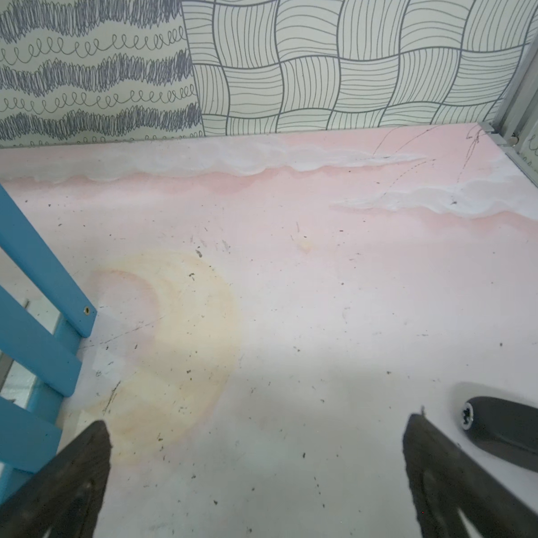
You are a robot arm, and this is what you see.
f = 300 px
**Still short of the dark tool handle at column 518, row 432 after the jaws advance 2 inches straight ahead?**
No.

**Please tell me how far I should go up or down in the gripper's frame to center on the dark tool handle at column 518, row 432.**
Move the gripper 1.6 inches down.

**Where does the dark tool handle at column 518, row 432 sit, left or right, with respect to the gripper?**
Looks like right.

